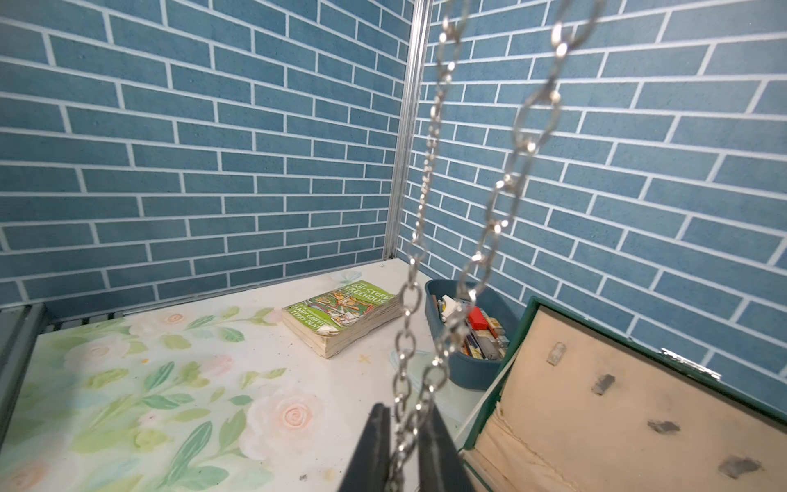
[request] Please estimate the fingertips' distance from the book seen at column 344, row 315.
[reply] Distance is 42.1 centimeters.
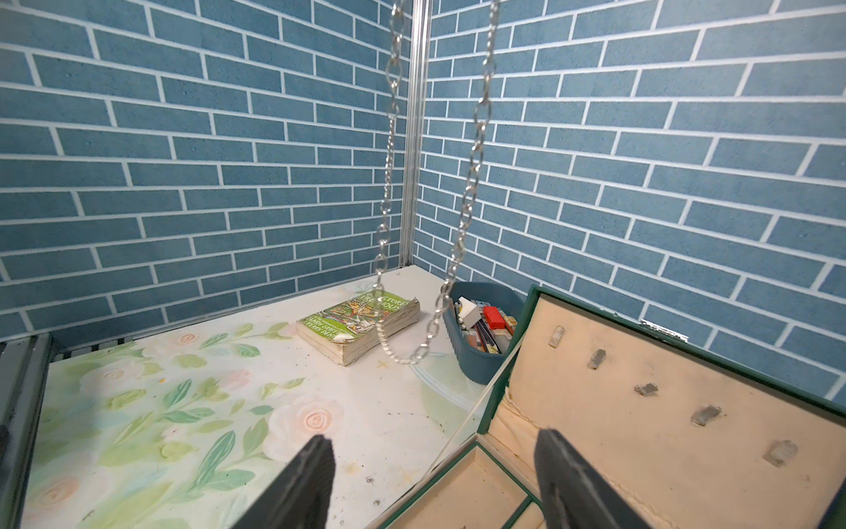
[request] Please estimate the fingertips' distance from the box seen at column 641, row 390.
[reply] Distance is 24.9 centimeters.
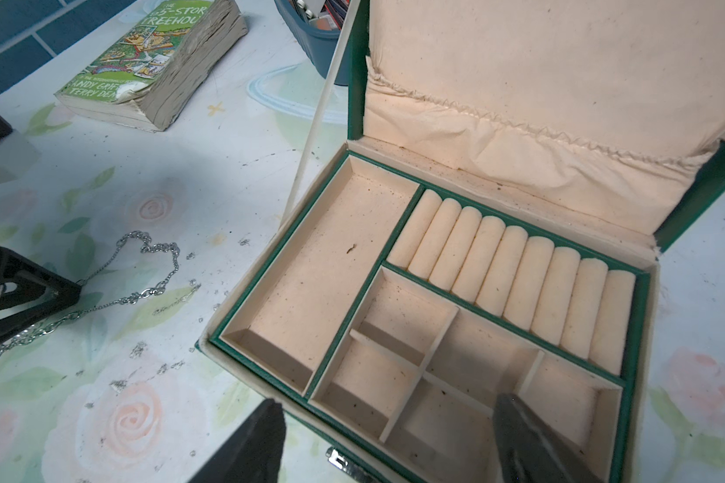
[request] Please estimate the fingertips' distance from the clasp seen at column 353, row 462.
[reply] Distance is 8.5 centimeters.
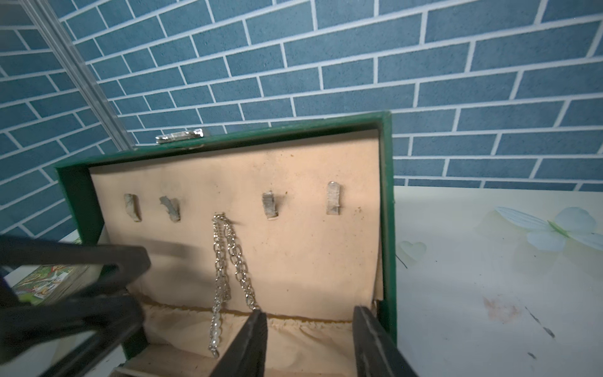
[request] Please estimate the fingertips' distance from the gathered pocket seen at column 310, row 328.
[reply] Distance is 6.3 centimeters.
